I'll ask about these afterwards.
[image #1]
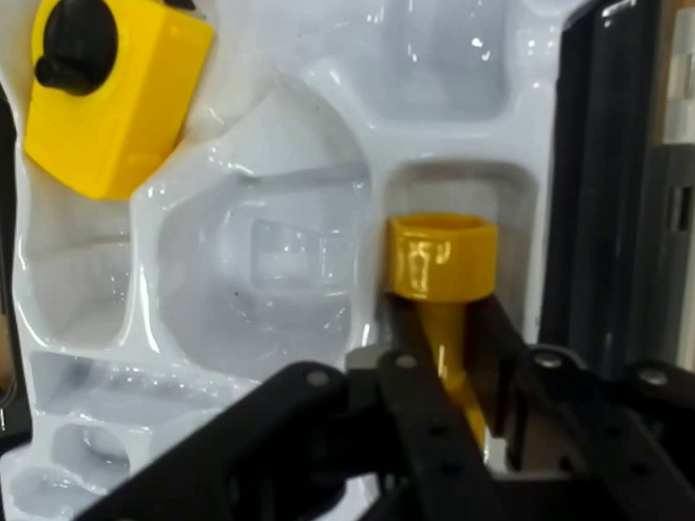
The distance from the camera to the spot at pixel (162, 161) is 0.185 m.
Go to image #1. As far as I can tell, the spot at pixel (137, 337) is 0.185 m from the camera.
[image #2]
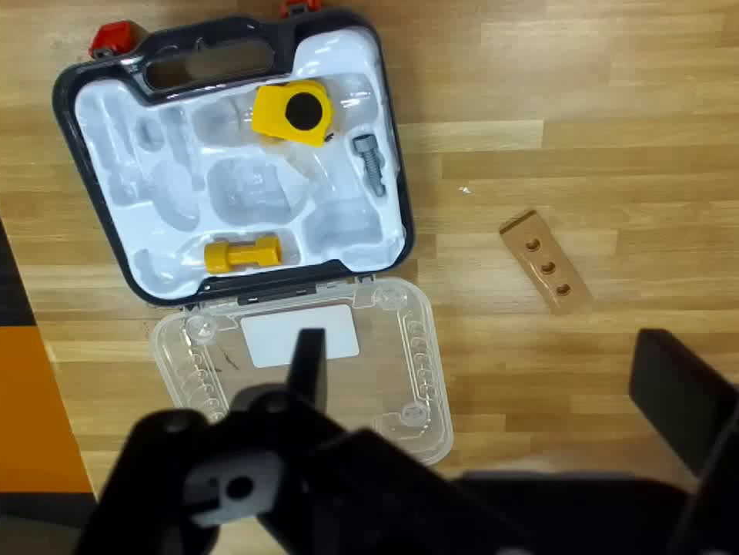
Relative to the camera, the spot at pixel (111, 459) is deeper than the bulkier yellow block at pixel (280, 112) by 0.220 m.
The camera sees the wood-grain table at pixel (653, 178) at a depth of 0.526 m.
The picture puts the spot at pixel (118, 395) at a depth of 0.645 m.
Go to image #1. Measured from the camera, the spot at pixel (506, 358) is 0.139 m away.
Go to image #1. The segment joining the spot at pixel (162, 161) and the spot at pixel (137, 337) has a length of 0.053 m.
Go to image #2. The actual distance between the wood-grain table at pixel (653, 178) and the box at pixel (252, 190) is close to 0.373 m.
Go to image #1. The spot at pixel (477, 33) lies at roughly 0.169 m from the camera.
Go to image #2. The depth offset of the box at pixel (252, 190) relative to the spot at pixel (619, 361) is -0.087 m.
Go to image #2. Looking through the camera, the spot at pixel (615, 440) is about 0.652 m away.
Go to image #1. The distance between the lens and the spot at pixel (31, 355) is 0.192 m.
